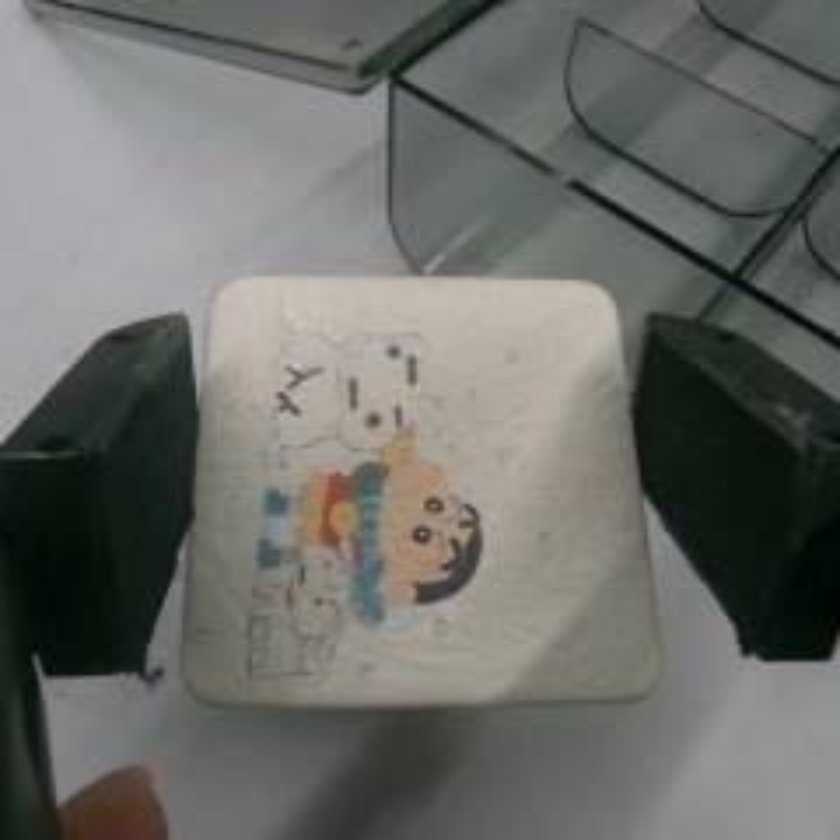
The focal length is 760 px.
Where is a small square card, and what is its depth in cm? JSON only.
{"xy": [421, 561], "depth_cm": 8.8}
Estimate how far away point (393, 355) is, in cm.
9.7
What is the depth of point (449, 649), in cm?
8.6
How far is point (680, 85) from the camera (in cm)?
18.9
